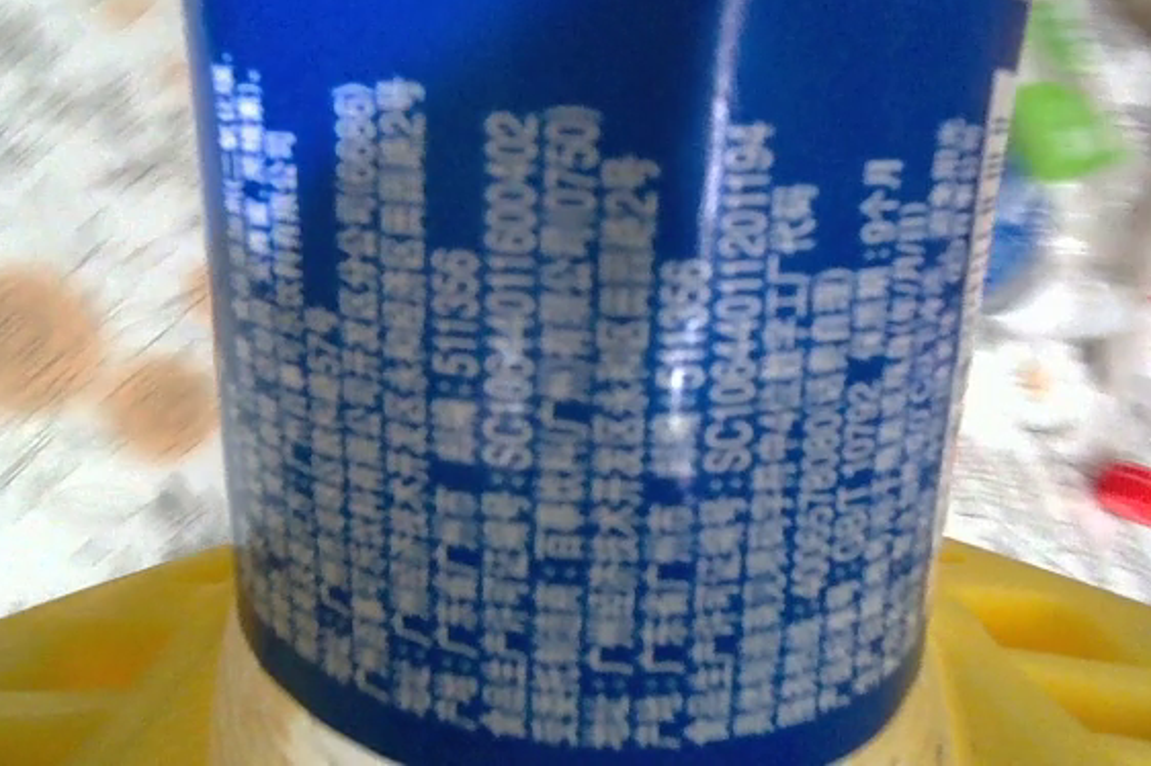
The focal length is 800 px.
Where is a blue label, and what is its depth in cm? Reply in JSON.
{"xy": [597, 265], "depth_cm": 5.1}
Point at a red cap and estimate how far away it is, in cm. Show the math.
Pixel: (1139, 494)
Edge pixels: (1131, 521), (1148, 470)
Span in the image = sqrt((1148 - 1131)^2 + (521 - 470)^2) = 54 px
Real span: about 2.3 cm
Distance = focal length * real span / span in the image = 800 * 2.3 / 54 = 34.1 cm
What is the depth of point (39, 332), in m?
0.215
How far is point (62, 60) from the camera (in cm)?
23.1
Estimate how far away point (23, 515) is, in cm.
20.5
